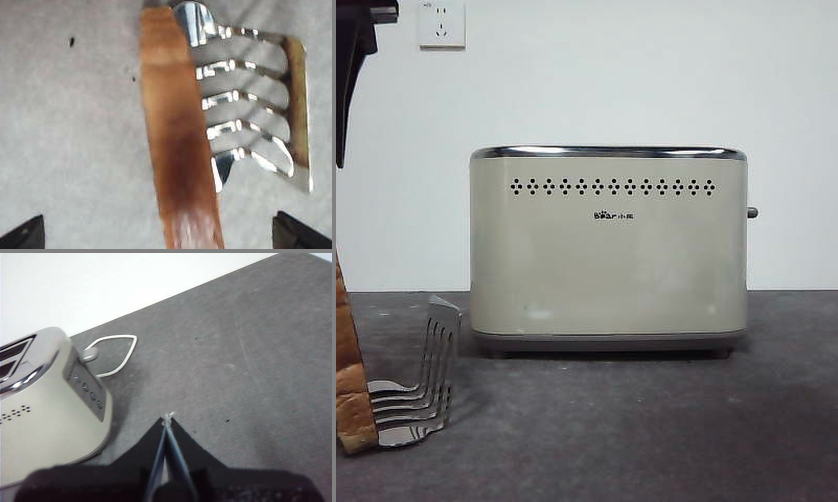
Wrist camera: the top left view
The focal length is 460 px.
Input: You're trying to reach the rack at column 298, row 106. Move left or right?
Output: right
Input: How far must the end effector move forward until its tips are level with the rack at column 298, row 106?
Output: 12 centimeters
